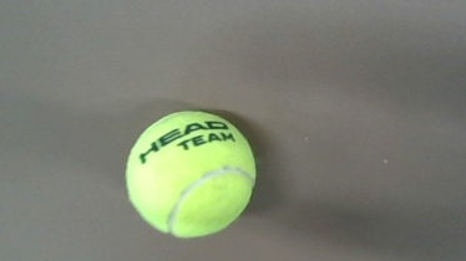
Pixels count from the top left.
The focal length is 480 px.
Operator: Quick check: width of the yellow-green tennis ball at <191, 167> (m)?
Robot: 0.063 metres
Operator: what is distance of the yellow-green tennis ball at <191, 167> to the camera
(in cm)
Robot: 22.4 centimetres
